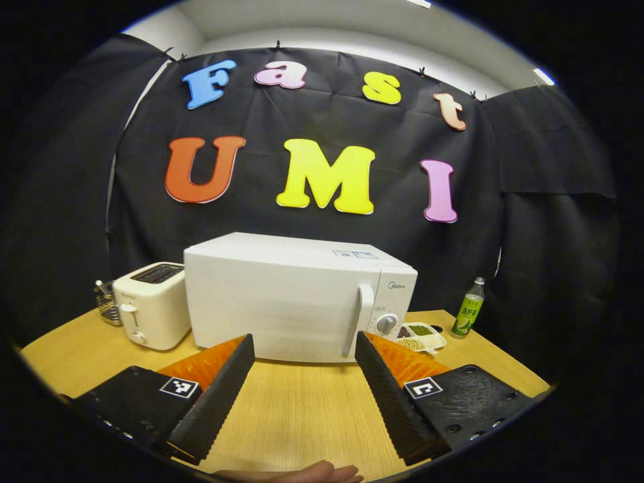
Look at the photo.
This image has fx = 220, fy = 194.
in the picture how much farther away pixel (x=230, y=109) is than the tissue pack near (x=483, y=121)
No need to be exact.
I can't spot any tissue pack.
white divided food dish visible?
Yes.
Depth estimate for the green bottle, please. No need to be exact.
0.44 m.
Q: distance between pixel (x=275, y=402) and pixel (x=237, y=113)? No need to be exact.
0.94 m.
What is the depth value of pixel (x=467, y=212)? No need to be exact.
0.76 m.
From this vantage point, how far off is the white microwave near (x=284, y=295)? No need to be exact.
0.31 m.
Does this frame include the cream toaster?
Yes.
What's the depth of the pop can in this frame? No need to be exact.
I can't tell, because I don't see any pop can.
